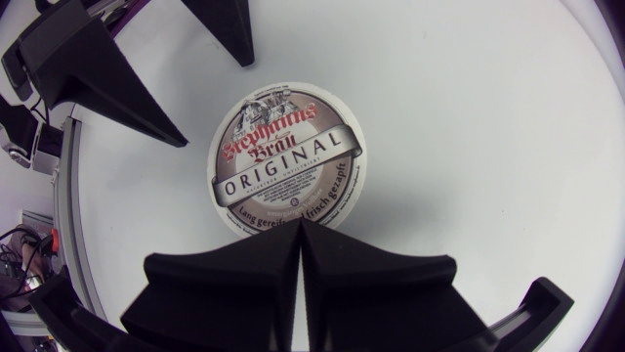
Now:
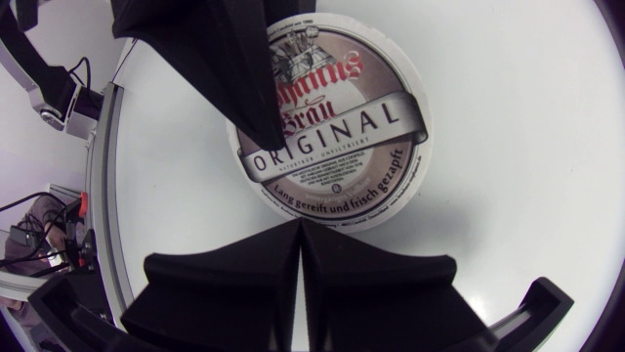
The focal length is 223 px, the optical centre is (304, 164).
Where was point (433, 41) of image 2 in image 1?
[342, 87]
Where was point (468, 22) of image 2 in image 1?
[388, 56]
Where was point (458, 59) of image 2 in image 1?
[367, 105]
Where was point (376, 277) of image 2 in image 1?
on the gripper
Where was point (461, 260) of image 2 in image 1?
hidden
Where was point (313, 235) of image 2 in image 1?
on the gripper
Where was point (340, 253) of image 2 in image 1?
on the gripper
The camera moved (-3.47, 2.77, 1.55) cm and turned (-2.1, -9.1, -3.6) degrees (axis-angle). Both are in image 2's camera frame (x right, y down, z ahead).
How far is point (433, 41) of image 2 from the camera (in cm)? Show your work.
Match in image 1: (342, 87)
Lens distortion: too large to triangulate
Estimated depth: about 10.7 cm
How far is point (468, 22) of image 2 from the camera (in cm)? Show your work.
Match in image 1: (388, 56)
Lens distortion: too large to triangulate
Estimated depth: about 9.9 cm
